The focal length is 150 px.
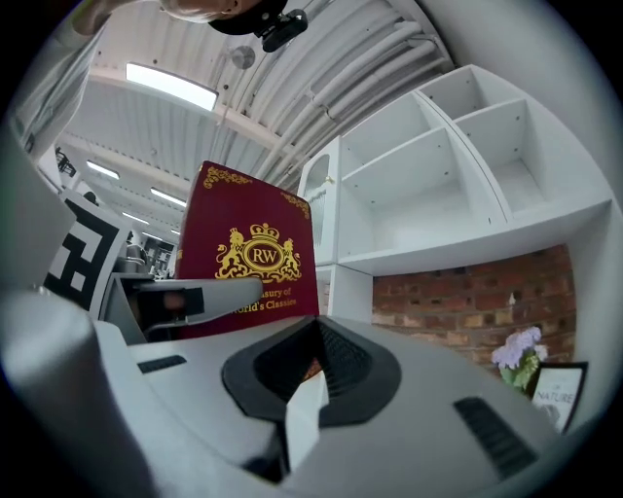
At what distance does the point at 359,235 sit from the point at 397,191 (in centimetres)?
24.0

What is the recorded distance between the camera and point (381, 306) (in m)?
0.558

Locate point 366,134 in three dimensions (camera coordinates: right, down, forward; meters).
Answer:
(0.249, -0.529, 0.588)

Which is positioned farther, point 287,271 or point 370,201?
point 370,201

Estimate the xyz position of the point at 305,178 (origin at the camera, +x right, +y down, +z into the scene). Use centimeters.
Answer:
(-5.2, -36.1, 75.9)

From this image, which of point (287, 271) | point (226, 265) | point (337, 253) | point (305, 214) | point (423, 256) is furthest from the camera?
point (337, 253)

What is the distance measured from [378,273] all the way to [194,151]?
2.887 m

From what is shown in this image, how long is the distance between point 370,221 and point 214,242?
0.611 m

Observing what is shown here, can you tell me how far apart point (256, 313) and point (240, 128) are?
1899 millimetres

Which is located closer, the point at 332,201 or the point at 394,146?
the point at 332,201

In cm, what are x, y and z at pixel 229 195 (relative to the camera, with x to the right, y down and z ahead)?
(-9.3, -5.4, 14.3)

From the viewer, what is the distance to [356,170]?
47.8 centimetres

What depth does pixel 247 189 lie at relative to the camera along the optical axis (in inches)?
6.31

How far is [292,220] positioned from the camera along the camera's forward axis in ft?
0.646

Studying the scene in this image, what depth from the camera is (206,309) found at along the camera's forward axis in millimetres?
86

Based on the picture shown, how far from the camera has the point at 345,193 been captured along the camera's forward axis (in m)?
0.528

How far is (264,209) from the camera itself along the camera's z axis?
16.9 centimetres

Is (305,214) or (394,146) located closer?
(305,214)

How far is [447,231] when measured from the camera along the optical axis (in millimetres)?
392

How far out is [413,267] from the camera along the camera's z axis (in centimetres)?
40.4

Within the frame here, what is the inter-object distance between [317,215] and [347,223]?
0.127 meters

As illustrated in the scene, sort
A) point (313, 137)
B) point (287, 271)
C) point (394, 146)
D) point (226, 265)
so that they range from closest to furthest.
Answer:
1. point (226, 265)
2. point (287, 271)
3. point (394, 146)
4. point (313, 137)

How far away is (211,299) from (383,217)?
2.164ft
